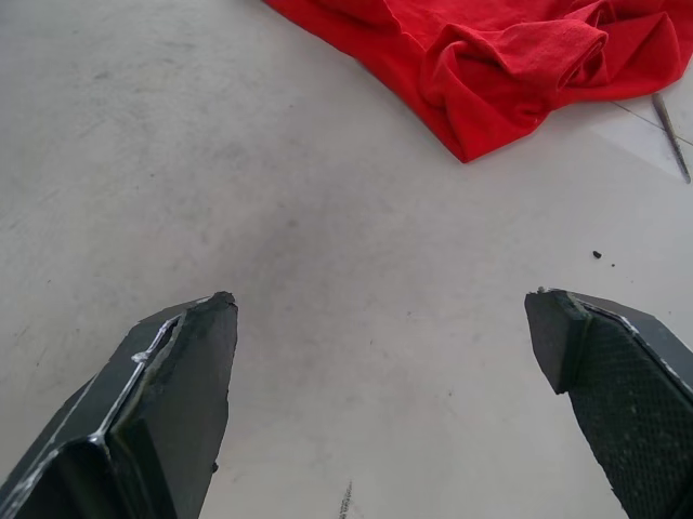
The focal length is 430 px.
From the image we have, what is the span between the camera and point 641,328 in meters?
0.071

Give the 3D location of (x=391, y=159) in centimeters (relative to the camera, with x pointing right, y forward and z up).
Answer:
(2.4, 22.5, 5.3)

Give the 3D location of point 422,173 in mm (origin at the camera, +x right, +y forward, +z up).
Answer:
(40, 221, 44)

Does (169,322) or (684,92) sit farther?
(684,92)

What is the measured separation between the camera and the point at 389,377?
0.568 feet

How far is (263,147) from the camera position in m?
0.231

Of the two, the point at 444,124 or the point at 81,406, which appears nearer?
the point at 81,406

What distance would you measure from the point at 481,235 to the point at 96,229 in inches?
7.47

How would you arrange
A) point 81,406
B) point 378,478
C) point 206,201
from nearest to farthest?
point 81,406, point 378,478, point 206,201

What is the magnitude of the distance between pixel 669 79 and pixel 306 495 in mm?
298

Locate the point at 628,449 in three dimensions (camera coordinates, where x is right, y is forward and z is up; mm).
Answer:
(47, 70, -32)

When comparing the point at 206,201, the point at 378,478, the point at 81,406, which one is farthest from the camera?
the point at 206,201

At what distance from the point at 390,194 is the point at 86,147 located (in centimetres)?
17.2

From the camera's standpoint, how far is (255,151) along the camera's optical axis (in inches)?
9.07

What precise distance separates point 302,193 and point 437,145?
0.078 m

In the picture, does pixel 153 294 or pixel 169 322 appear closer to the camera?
pixel 169 322

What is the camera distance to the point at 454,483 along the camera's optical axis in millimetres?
153

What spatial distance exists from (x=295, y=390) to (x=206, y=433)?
100mm

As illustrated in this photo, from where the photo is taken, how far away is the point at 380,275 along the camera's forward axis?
0.195 m

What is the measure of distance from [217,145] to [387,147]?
3.68 inches

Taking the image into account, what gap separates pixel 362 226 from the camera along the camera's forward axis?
0.207 m

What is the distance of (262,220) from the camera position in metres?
0.210

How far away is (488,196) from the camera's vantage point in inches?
8.39
